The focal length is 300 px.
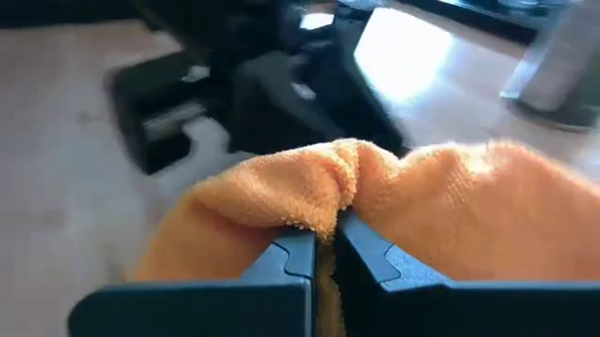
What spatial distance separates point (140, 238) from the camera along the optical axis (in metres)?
0.136

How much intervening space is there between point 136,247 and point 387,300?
120 millimetres

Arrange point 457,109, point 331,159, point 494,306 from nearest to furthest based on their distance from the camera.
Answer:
point 494,306 → point 331,159 → point 457,109

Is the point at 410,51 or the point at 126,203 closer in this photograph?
the point at 126,203

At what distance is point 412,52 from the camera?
1.102 feet

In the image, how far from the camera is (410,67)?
303 mm

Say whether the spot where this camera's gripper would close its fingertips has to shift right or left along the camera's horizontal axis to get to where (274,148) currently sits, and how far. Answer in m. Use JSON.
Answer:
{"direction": "left", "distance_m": 0.025}

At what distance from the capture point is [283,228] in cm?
8.8

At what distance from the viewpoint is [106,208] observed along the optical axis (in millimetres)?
148

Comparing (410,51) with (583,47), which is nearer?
(583,47)

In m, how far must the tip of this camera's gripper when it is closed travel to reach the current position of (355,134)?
0.091

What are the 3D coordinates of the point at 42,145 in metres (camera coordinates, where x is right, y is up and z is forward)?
(-0.156, 0.014, 0.181)

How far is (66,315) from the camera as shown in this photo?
110 millimetres

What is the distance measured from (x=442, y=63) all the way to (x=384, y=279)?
1.057 ft

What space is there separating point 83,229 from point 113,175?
3.7 centimetres

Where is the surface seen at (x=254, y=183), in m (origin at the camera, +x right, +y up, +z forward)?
(-0.014, -0.005, 0.093)

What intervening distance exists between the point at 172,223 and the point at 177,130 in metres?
0.065

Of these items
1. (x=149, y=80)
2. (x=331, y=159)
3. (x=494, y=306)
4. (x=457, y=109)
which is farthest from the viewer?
(x=457, y=109)

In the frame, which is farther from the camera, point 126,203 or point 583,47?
point 583,47

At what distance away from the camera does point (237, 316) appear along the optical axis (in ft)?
0.113

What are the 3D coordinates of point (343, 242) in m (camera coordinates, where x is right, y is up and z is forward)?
(0.011, -0.019, 0.079)

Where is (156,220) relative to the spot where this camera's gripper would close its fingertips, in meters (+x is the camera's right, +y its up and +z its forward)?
(-0.080, -0.006, 0.034)

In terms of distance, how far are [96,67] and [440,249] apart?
0.990ft

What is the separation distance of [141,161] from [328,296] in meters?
0.111

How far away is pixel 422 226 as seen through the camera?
0.100 metres

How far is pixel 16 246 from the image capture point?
0.425ft

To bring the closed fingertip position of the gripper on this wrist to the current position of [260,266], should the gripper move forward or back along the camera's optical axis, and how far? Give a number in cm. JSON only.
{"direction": "back", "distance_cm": 4.5}
